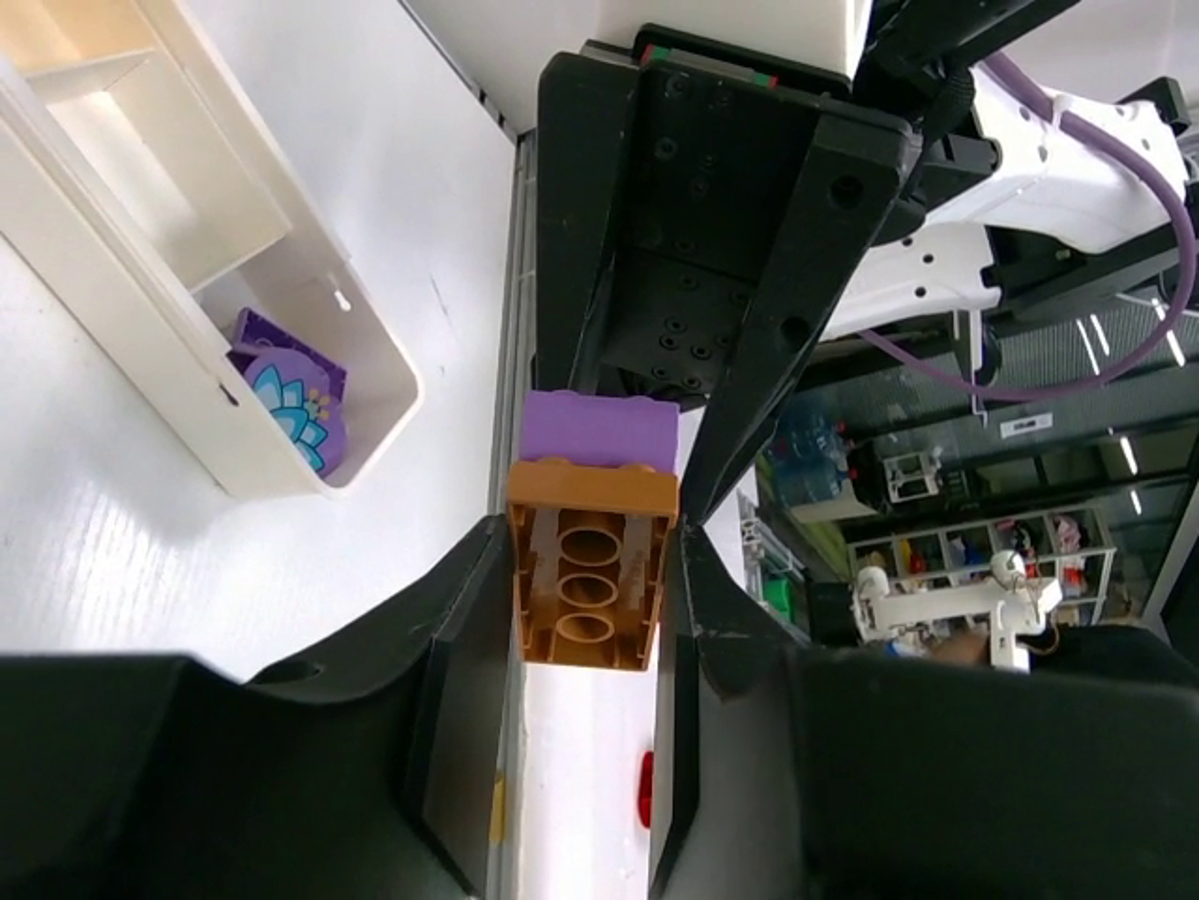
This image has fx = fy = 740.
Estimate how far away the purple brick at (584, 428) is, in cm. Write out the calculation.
Real size ≈ 3.1 cm
Edges: (524, 423), (677, 436)
Apparent size = √((677 − 524)² + (436 − 423)²) = 154 px
Depth = focal length × real size / apparent size = 740 × 3.1 / 154 = 14.9 cm
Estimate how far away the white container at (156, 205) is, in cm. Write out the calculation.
Real size ≈ 10.8 cm
Edges: (73, 311), (290, 167)
Apparent size = √((290 − 73)² + (311 − 167)²) = 260 px
Depth = focal length × real size / apparent size = 740 × 10.8 / 260 = 30.7 cm
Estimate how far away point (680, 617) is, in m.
0.10
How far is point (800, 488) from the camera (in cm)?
432.2
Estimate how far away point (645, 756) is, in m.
0.63
